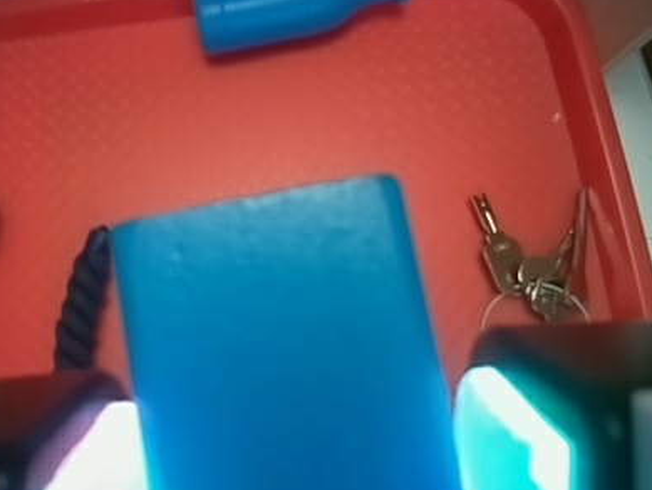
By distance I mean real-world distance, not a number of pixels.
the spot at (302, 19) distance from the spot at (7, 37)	16 cm
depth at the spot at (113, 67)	28 cm
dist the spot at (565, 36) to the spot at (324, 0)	13 cm
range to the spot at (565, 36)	28 cm
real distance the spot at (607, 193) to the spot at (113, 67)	26 cm
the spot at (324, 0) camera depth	27 cm
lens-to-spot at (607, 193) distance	27 cm
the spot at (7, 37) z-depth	27 cm
